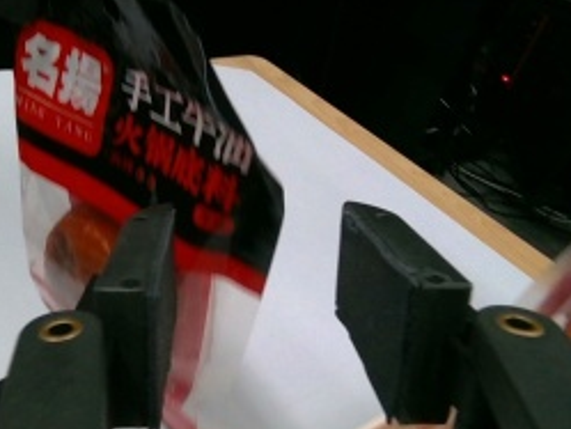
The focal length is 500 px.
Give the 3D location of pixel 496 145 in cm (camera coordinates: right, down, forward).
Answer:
(82.5, -27.5, 210.7)

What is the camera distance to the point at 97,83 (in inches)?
5.45

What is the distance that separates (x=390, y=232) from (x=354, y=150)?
0.457 m

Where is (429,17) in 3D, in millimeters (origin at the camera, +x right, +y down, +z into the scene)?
(420, -584, 1535)

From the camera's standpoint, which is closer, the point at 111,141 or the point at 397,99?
the point at 111,141

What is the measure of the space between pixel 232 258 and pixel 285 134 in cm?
40.5

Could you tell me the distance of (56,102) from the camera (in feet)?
0.477

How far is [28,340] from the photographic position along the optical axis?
6.1cm

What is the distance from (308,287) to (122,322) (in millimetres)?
300

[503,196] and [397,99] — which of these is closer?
[397,99]

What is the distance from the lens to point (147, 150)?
139 millimetres

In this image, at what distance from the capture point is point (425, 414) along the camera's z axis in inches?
3.24

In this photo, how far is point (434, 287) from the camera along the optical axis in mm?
75

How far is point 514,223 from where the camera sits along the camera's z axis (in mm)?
1799

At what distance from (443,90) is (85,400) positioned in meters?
1.750

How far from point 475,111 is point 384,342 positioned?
2.009m

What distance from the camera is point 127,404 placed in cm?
7.2

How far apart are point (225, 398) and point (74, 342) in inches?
9.21

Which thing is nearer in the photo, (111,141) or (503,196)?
(111,141)

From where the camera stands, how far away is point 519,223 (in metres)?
1.807

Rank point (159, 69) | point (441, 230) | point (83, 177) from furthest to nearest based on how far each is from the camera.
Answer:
point (441, 230), point (83, 177), point (159, 69)

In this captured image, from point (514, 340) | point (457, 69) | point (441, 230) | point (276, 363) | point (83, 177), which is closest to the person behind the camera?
point (514, 340)

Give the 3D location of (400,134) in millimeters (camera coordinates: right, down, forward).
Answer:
(378, -272, 1746)
